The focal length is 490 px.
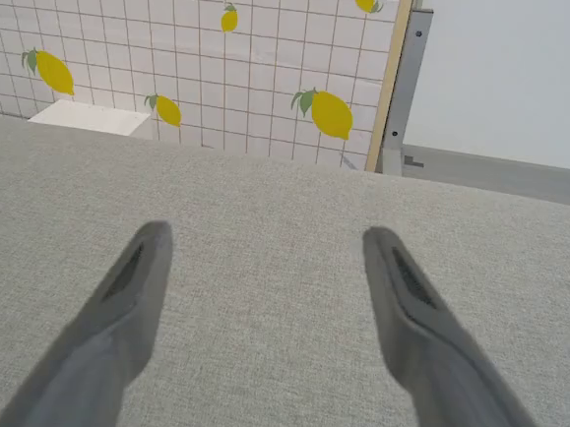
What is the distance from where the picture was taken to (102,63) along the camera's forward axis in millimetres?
934

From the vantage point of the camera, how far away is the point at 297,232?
353 mm

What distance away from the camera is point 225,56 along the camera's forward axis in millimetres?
880

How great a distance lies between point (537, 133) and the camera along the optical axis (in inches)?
40.90

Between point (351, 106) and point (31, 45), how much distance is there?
2.159 feet

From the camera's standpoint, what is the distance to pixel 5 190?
35.8 centimetres

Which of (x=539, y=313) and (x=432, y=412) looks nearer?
(x=432, y=412)

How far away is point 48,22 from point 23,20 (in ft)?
0.19

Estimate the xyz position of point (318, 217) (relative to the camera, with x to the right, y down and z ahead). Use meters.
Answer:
(0.026, 0.003, 0.373)

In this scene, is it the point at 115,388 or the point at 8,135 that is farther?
the point at 8,135

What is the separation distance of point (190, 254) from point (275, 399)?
11.7cm

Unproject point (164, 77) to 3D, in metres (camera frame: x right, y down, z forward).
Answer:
(-0.233, -0.268, 0.927)

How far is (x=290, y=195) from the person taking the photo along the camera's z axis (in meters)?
0.40

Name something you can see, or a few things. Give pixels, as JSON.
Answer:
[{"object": "box", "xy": [92, 117]}]

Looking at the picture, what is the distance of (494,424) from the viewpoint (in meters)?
0.07

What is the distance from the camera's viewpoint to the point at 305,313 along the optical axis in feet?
0.94

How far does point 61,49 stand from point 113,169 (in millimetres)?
683

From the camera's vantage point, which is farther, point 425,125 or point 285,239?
point 425,125
